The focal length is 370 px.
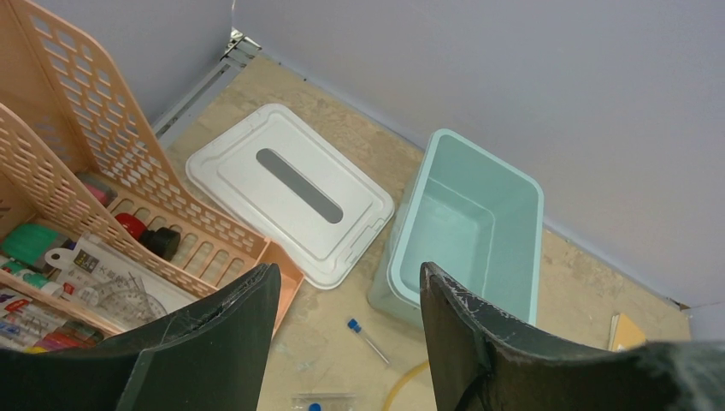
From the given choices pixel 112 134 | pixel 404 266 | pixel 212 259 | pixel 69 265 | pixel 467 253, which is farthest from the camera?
pixel 467 253

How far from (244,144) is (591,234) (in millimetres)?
719

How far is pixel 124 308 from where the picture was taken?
0.420 meters

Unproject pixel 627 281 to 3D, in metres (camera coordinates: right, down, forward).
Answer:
(0.582, 0.161, 0.813)

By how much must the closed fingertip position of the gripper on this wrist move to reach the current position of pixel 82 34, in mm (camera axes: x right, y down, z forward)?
(-209, -157, 127)

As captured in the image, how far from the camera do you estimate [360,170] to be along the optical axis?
643 mm

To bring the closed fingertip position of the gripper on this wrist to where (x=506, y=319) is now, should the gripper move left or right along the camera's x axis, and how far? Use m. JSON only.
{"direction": "right", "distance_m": 0.041}

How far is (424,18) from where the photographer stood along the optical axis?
21.68 inches

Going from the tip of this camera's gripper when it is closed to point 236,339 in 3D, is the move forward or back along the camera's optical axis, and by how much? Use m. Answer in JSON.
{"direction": "back", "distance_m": 0.050}

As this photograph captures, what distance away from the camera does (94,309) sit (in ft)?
1.363

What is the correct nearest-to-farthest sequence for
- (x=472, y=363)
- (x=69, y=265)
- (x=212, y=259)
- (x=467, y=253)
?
(x=472, y=363), (x=69, y=265), (x=212, y=259), (x=467, y=253)

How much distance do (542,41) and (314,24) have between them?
1.198ft

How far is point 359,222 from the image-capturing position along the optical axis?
601mm

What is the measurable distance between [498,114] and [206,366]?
2.107 feet

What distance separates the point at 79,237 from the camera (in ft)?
1.340

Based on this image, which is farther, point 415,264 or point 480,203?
point 480,203

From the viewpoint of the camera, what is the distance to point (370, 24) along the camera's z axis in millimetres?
590

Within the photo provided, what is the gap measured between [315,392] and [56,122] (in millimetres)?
433

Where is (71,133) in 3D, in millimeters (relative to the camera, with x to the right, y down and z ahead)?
(-334, -85, 409)

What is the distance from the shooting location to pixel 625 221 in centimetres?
71.7

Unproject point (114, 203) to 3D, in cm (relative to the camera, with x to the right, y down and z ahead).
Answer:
(-33.4, -0.7, 48.1)

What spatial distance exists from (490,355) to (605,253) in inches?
35.21

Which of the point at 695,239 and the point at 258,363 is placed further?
the point at 695,239

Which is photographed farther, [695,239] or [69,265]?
[695,239]

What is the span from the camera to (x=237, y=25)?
684 millimetres

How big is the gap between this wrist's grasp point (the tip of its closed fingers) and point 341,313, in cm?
41.1

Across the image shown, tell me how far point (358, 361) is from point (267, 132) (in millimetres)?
385
